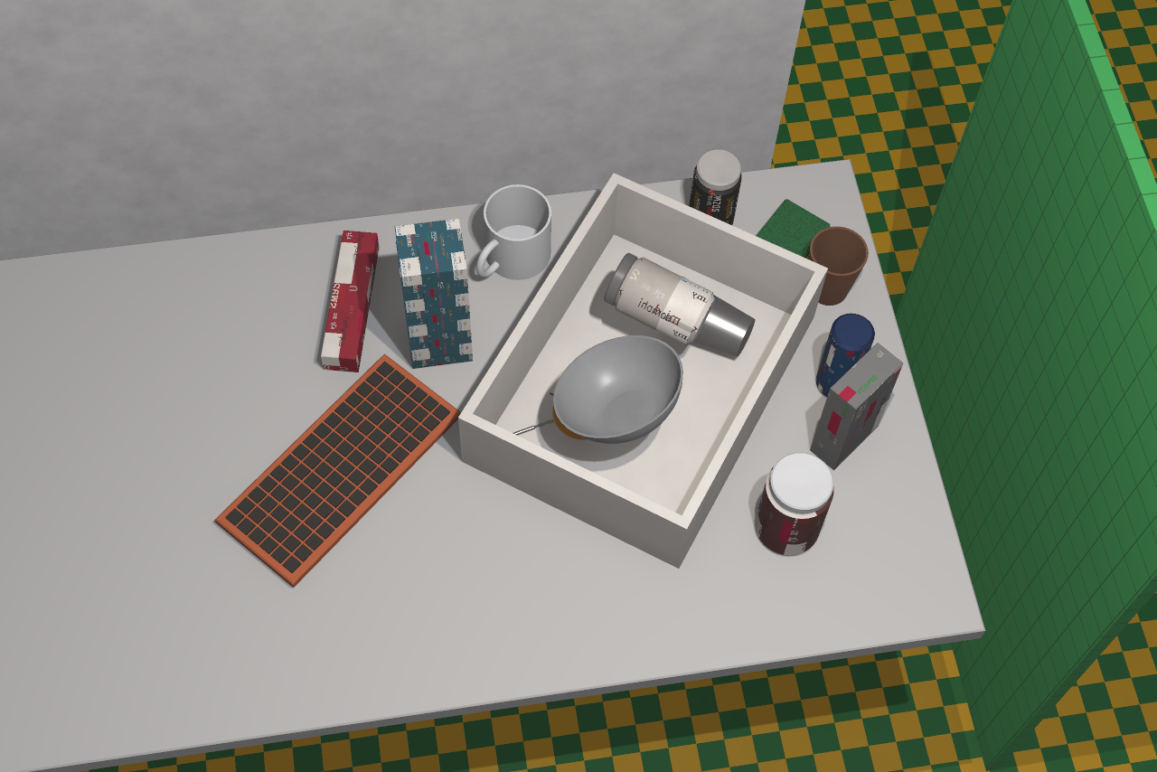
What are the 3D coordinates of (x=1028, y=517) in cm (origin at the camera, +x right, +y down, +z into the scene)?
(60.6, 17.7, 227.8)

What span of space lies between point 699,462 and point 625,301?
221 mm

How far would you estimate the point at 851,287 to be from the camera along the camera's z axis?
2182 mm

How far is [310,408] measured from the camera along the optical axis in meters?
2.126

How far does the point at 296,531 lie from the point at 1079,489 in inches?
37.79

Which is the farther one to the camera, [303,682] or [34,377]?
[34,377]

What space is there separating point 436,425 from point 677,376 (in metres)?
0.316

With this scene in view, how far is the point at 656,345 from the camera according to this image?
2.030m

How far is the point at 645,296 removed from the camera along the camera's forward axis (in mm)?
2057

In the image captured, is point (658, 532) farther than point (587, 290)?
No

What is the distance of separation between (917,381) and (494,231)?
2.867ft

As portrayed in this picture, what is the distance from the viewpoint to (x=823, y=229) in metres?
2.238

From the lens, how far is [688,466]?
209.7 cm

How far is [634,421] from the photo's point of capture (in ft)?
6.611

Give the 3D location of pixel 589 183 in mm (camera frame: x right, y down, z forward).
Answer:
(19, -339, 2821)

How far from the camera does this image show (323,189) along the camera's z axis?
2.717 metres
